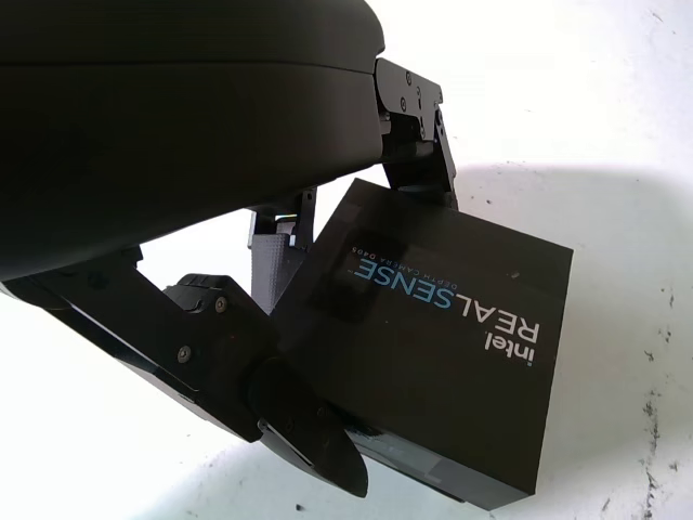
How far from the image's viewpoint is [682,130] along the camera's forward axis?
0.30 metres

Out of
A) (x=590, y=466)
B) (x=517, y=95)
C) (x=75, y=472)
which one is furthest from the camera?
(x=517, y=95)

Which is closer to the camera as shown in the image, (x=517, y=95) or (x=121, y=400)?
(x=121, y=400)

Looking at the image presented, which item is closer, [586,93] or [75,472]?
[75,472]

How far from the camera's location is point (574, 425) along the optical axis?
0.23 metres

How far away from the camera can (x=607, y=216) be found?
0.885 feet

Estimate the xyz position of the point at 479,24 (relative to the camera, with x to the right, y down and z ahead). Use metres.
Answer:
(0.099, -0.172, 0.312)

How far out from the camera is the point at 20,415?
0.558ft

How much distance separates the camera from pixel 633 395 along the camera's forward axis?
239mm

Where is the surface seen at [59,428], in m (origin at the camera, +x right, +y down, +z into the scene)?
(-0.116, 0.070, 0.171)

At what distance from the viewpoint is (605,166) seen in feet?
0.93

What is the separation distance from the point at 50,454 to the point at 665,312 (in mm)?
328

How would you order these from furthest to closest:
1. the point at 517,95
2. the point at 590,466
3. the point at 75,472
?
1. the point at 517,95
2. the point at 590,466
3. the point at 75,472

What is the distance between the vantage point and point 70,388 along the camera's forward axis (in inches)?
6.89

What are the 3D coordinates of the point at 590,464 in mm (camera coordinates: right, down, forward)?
(131, 111, 225)

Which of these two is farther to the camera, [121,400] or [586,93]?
[586,93]

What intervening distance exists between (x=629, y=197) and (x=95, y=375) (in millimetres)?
320

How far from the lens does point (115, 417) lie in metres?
0.17

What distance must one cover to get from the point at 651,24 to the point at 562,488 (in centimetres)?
34.8

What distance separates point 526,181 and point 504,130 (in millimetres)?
39

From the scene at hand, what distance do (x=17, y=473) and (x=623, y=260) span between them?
32.5 centimetres

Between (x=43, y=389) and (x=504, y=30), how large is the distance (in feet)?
1.17

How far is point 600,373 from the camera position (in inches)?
9.48
